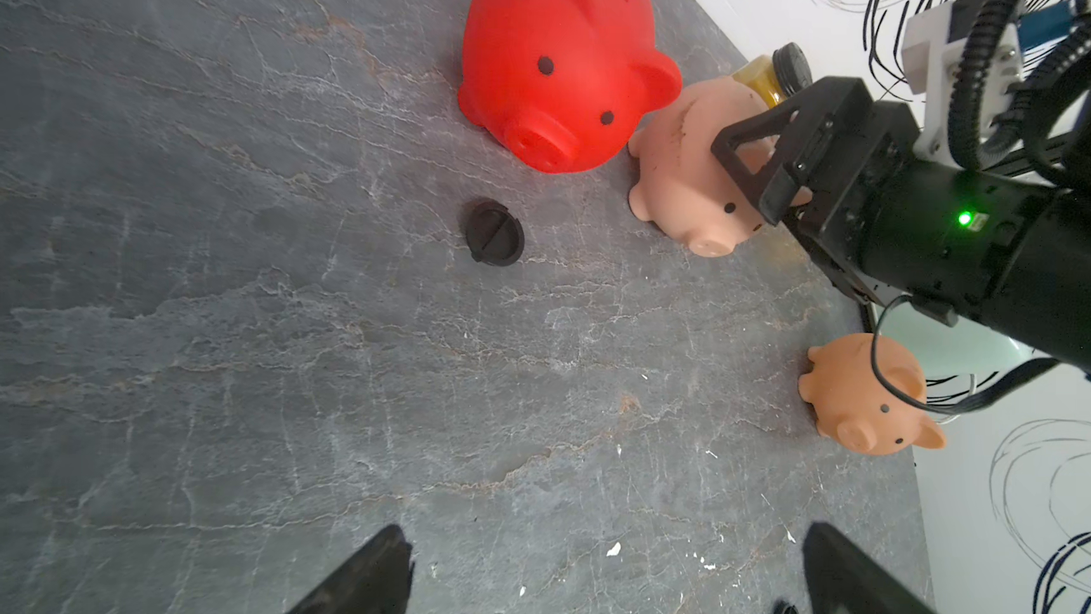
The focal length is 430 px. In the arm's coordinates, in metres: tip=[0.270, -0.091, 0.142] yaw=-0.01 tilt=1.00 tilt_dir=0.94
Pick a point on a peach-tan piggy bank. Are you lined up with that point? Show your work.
Peach-tan piggy bank: pixel (858, 396)
Going straight down, the gripper lands at: (402, 478)
Offset right in the picture ≈ 0.389 m
Offset up in the picture ≈ 0.043 m
Picture right, in the arm's axes = (cos(yaw), sin(yaw)) = (cos(-0.01), sin(-0.01)) = (1.000, -0.010)
Picture up, in the arm's axes = (-sin(yaw), cos(yaw)) = (0.010, 1.000)
Move = offset right * picture right + offset up * picture up = 0.389 * (1.000, -0.010) + 0.043 * (0.010, 1.000) = (0.389, 0.039) m
Goal = tip + move = (0.270, -0.091) + (0.389, 0.039) = (0.659, -0.052) m
Length of the move = sqrt(0.389^2 + 0.039^2) = 0.391 m
Lined up (within 0.02 m)? 0.391 >= 0.02, so no
